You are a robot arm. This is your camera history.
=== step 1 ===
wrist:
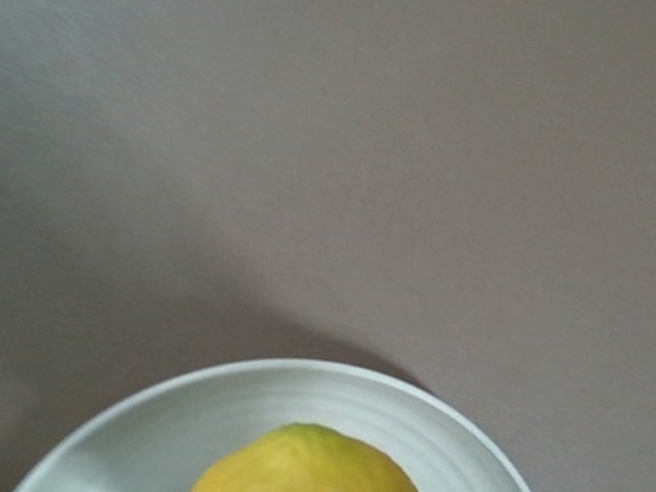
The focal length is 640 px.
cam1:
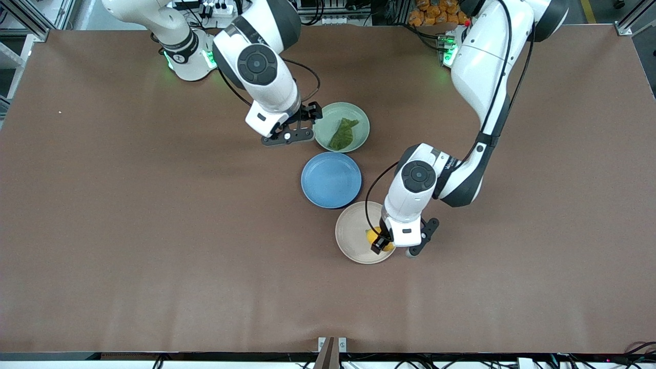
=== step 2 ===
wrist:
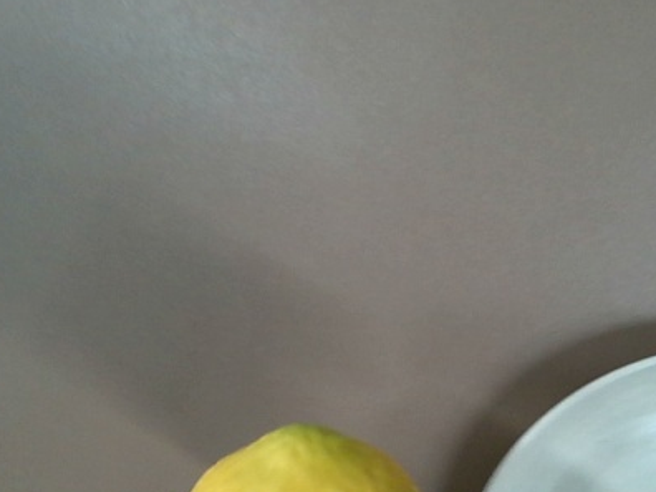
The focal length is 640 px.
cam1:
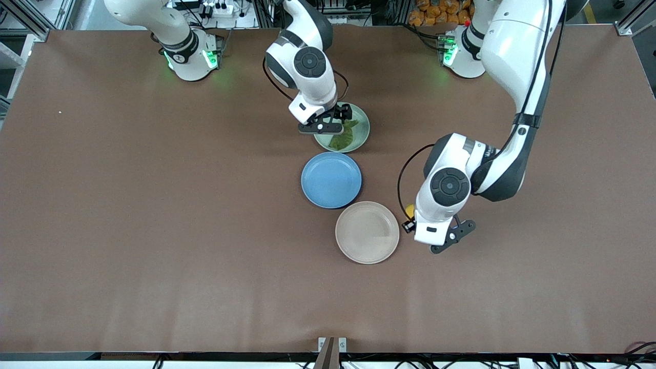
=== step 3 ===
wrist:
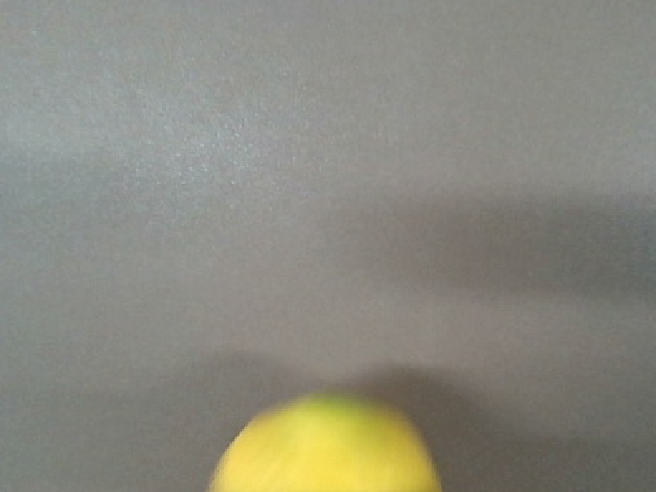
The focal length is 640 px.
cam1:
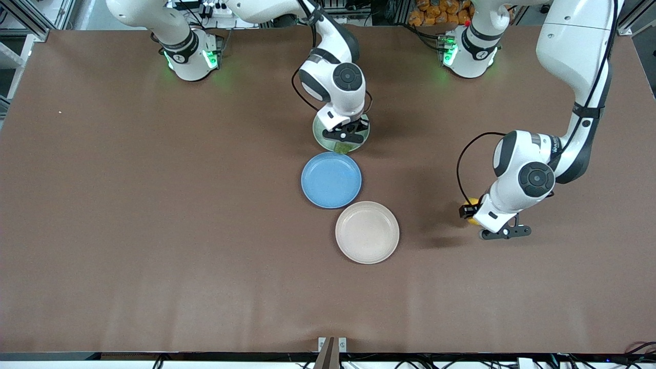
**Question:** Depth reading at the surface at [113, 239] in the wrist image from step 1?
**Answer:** 22 cm.

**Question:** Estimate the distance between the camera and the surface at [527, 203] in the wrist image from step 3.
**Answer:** 20 cm.

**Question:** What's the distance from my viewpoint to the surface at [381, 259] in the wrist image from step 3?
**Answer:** 21 cm.

